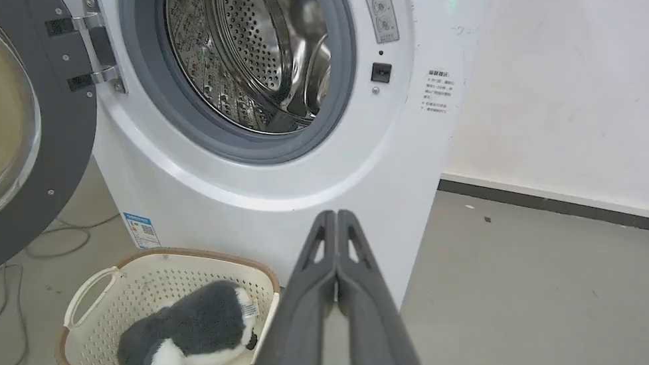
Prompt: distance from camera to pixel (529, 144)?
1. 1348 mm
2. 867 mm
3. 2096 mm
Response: 2

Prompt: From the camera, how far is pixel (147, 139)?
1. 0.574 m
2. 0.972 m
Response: 1

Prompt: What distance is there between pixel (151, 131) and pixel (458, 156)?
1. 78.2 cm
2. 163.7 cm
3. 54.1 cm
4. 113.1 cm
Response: 1

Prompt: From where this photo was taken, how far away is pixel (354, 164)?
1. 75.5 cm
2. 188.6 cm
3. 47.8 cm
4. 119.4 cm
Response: 3

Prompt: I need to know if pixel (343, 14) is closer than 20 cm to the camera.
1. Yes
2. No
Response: 2

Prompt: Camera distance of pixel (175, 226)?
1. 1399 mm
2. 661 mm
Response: 2

